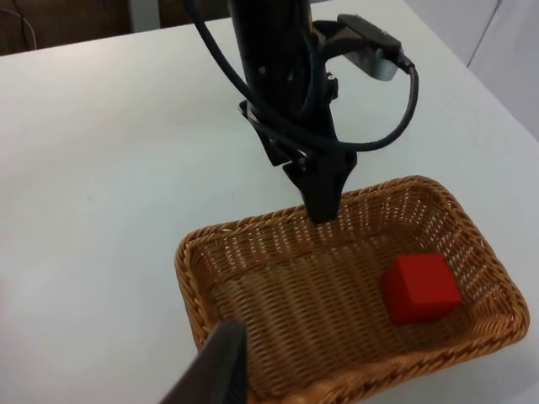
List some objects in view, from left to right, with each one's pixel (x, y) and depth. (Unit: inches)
1. brown wicker basket: [307, 298]; 20.0 in
2. red cube: [420, 288]; 18.4 in

